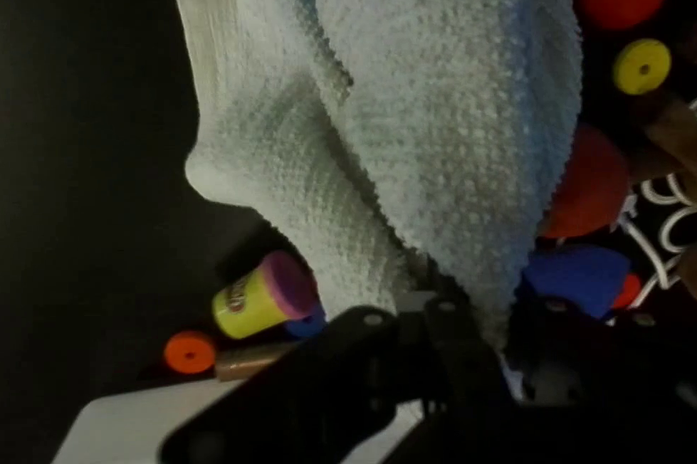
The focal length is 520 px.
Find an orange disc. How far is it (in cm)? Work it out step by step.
Pixel: (189, 353)
Edge pixels: (163, 352), (216, 352)
Size in the image = 216 - 163 = 53 px
Real size: about 3.9 cm
Depth = focal length * real size / size in the image = 520 * 3.9 / 53 = 38.3 cm
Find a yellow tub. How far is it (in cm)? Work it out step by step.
Pixel: (245, 308)
Edge pixels: (254, 268), (273, 326)
Size in the image = sqrt((273 - 254)^2 + (326 - 268)^2) = 61 px
Real size: about 4.1 cm
Depth = focal length * real size / size in the image = 520 * 4.1 / 61 = 35.0 cm
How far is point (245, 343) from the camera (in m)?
0.412
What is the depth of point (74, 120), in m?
0.314
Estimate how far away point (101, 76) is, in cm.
30.3
